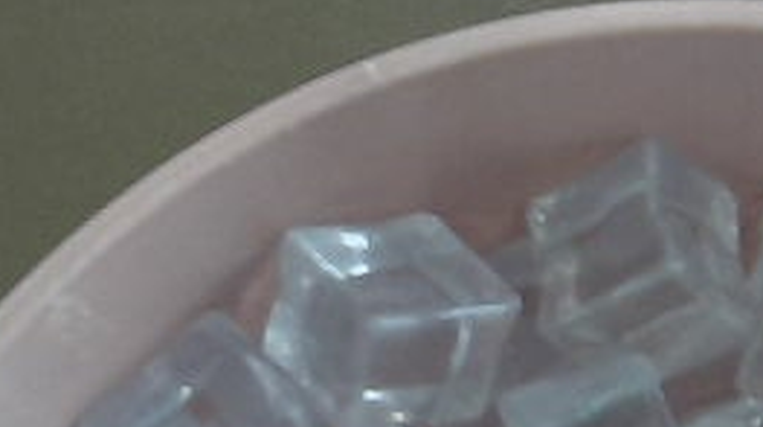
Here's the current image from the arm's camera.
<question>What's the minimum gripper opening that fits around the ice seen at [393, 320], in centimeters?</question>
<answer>Around 3.0 centimeters.</answer>
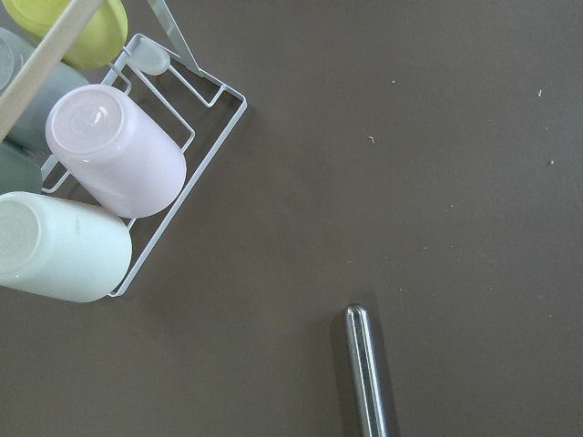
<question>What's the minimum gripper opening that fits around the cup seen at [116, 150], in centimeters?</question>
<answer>Around 6.2 centimeters.</answer>
